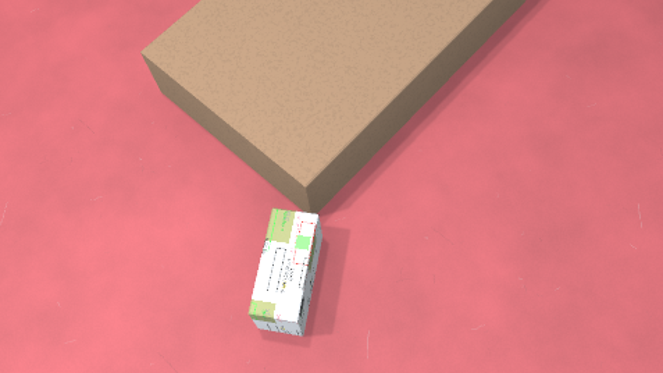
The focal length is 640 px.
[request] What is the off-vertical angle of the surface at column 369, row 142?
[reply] 0°
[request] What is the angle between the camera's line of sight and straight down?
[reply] 26°
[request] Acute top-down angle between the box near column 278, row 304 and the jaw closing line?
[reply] 80°
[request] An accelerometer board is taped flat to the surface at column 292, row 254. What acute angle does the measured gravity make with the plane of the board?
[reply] 90°
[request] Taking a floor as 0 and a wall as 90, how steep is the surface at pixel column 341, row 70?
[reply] 0°
